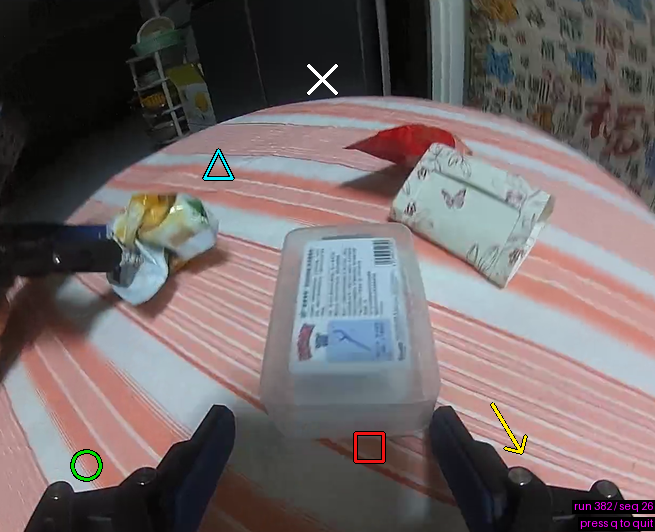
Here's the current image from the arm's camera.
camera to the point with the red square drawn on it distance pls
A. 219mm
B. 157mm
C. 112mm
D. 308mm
C
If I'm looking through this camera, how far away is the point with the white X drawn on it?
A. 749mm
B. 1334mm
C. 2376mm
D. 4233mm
A
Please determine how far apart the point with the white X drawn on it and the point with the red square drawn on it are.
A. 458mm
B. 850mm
B
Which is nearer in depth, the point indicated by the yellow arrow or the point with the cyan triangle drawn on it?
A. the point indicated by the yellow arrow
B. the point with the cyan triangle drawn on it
A
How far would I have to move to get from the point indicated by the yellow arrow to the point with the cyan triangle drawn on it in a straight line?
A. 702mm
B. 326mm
B
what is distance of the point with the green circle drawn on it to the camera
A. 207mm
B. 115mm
B
